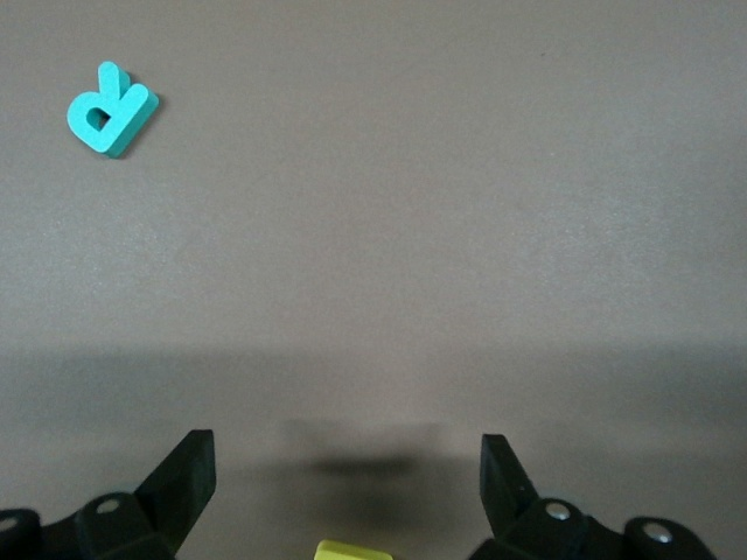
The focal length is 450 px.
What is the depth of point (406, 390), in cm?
18.5
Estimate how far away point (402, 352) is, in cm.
18.6
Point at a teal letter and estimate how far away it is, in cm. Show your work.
Position in the image: (128, 105)
Edge pixels: (85, 143), (130, 83)
Size in the image = √((130 - 85)² + (143 - 83)²) = 75 px
Physical size ≈ 3.2 cm
Depth = focal length · physical size / size in the image = 450 · 3.2 / 75 = 19.2 cm
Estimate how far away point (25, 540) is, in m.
0.095
